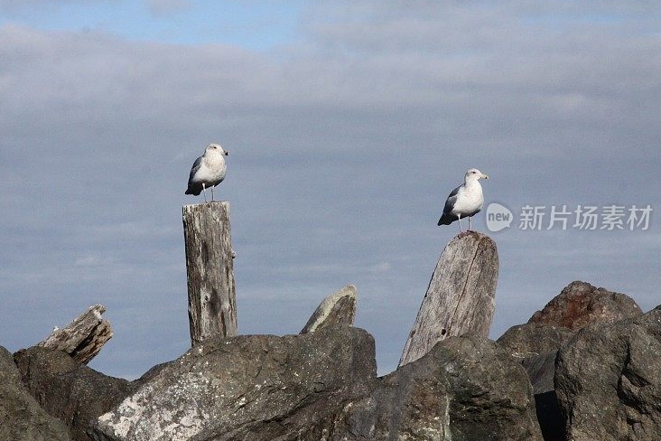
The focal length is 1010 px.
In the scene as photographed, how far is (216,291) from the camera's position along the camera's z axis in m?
15.3

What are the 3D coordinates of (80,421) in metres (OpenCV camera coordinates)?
(-3.26, 2.62, 13.21)

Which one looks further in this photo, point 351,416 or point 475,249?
point 475,249

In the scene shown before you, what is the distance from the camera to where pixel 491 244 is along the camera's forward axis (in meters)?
15.1

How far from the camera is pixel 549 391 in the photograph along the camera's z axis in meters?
12.7

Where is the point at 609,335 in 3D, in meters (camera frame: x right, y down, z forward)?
(3.16, 1.30, 11.46)

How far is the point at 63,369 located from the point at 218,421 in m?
4.00

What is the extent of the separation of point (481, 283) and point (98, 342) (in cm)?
602

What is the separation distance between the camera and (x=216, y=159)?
1881cm

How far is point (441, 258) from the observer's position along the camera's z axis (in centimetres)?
1512

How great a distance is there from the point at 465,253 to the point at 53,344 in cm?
631

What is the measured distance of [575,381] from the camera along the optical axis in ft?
37.4

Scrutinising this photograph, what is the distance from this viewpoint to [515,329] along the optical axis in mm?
15051

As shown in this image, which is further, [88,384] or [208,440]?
[88,384]

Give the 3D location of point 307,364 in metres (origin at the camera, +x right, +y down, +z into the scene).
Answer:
(-0.26, 1.65, 11.62)

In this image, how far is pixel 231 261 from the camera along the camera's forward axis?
50.4 feet

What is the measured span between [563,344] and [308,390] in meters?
3.00

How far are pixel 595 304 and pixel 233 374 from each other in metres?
7.61

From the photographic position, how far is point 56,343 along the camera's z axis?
601 inches

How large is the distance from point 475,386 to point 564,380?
1084 millimetres

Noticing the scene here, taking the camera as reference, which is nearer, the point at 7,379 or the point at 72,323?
the point at 7,379
